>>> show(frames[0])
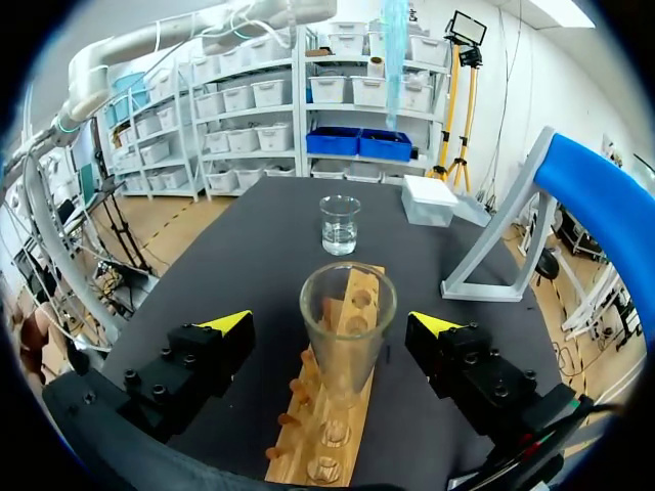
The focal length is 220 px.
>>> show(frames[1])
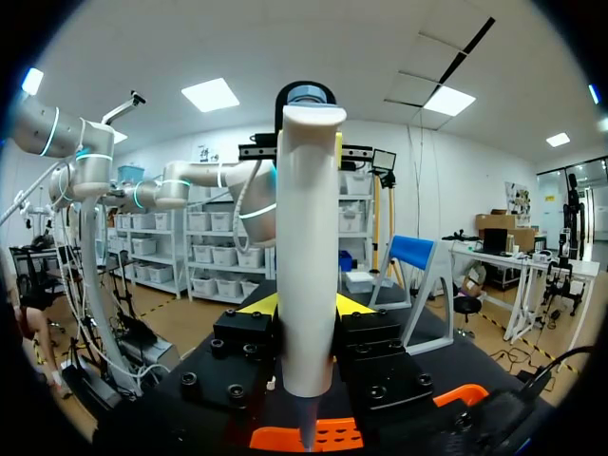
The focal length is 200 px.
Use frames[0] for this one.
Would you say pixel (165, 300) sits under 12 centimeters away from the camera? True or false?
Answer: False.
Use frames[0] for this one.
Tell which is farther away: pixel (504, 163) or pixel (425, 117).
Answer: Pixel (504, 163).
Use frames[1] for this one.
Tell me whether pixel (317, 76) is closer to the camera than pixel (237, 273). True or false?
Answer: True.
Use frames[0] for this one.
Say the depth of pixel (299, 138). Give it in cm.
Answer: Approx. 166 centimeters.
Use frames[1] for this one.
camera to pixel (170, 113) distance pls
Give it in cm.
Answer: Approx. 212 centimeters.
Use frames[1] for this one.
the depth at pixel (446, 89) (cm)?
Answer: Approx. 153 centimeters.
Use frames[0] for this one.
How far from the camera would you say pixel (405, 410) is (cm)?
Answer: Approx. 16 centimeters.
